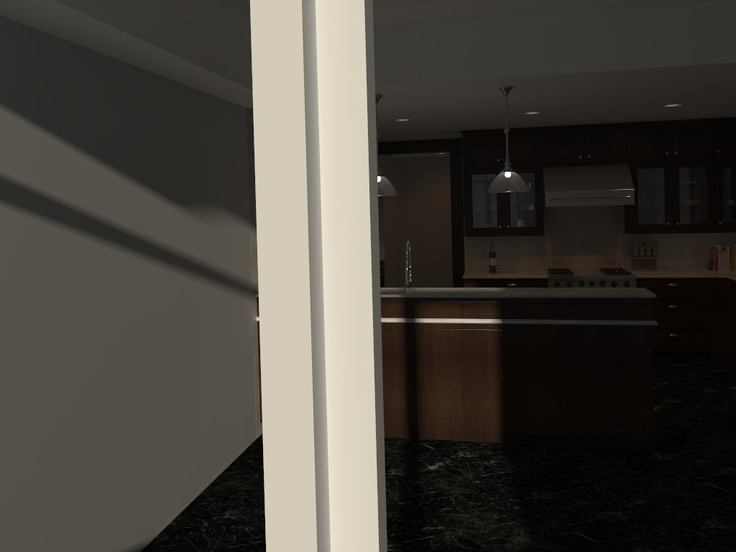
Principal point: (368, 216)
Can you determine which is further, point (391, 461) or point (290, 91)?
point (391, 461)

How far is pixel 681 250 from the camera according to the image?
7.31 m

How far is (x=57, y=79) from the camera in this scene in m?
2.70

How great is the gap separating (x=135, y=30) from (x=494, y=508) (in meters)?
3.12

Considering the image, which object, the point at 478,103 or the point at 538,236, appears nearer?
the point at 478,103

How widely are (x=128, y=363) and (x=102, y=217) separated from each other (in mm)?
753

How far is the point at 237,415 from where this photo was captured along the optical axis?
14.6 ft

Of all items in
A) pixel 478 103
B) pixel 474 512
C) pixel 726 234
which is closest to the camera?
pixel 474 512

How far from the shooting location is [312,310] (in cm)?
75

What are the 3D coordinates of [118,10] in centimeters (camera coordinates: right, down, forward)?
(-103, -85, 263)

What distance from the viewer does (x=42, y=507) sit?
101 inches

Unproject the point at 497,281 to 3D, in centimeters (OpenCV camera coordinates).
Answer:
(146, 73, 714)

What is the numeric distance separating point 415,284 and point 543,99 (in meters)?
6.56

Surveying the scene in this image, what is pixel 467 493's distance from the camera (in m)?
3.79

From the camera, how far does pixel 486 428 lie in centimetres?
452

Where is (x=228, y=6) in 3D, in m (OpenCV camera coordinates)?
(-0.82, -1.23, 3.73)

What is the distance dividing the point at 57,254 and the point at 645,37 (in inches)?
147

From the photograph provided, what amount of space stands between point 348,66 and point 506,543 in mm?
3134

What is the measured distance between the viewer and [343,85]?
800mm

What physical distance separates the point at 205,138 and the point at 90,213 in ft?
4.21

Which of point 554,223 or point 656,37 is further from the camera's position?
point 554,223

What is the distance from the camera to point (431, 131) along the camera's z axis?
24.4 feet

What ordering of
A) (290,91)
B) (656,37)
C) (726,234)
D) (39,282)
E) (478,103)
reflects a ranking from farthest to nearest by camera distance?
(726,234) → (478,103) → (656,37) → (39,282) → (290,91)
